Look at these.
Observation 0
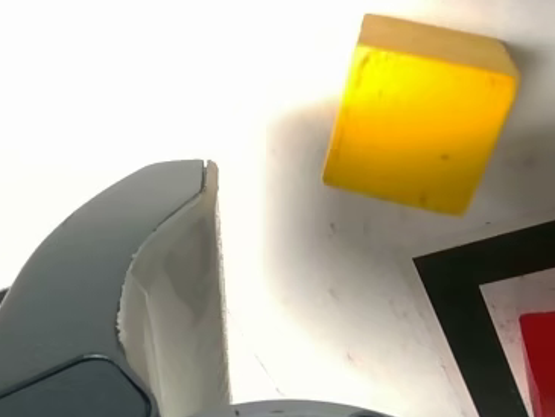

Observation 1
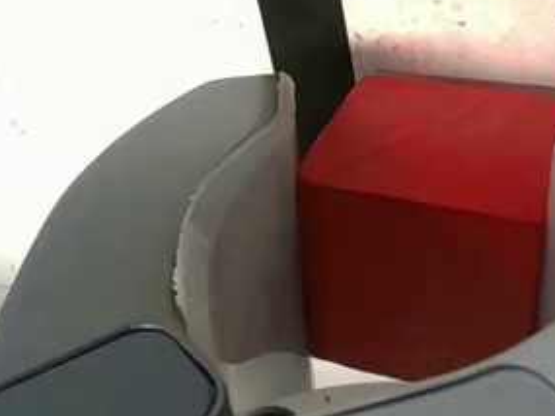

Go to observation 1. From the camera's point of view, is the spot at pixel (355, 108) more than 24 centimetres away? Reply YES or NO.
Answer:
NO.
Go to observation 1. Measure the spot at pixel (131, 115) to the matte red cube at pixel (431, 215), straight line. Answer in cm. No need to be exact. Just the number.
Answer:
10
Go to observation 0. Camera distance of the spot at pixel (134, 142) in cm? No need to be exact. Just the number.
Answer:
22
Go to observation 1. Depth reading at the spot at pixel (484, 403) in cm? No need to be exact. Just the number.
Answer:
6
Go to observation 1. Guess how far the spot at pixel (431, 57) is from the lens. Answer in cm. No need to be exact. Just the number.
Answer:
15
